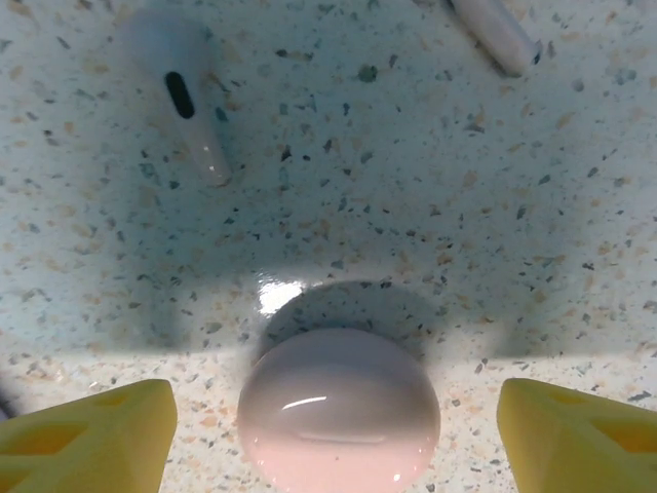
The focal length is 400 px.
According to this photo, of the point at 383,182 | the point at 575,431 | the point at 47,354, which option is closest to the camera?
the point at 575,431

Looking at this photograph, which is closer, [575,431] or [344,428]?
[575,431]

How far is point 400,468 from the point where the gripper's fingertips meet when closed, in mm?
24

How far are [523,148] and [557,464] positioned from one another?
0.061 meters

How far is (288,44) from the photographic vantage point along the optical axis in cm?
7.7

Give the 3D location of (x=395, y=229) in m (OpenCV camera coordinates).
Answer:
(0.015, -0.005, 0.091)

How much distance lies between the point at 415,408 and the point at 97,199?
3.44 inches

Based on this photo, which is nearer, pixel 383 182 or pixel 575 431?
pixel 575 431

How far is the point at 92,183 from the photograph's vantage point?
8.9 centimetres

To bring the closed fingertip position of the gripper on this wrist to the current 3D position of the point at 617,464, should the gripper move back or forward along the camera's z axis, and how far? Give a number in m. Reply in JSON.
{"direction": "back", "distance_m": 0.036}

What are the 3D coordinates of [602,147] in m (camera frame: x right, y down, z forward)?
(0.057, -0.021, 0.083)

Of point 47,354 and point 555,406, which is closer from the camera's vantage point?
point 555,406

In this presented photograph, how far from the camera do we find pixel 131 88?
0.267 ft

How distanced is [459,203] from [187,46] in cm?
6.3

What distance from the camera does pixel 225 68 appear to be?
7.9 cm

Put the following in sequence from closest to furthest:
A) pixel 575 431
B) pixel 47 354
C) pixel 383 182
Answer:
pixel 575 431 → pixel 383 182 → pixel 47 354

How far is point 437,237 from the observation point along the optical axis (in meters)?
0.092

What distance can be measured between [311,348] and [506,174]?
5.8 centimetres

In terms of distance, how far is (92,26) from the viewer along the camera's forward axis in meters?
0.077

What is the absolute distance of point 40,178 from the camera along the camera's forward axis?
0.293 ft

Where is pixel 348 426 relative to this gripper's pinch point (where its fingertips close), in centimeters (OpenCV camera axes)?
(0.3, 0.6, -0.1)

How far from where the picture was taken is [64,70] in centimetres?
8.0

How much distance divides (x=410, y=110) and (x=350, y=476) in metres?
0.085

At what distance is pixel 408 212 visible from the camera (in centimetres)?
8.9

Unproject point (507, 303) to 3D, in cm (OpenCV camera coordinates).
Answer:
(4.3, 1.3, 9.7)

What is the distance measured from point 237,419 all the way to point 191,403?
2.1 centimetres

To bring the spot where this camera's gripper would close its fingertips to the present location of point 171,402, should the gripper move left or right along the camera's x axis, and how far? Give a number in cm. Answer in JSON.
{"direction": "left", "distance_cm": 3.8}
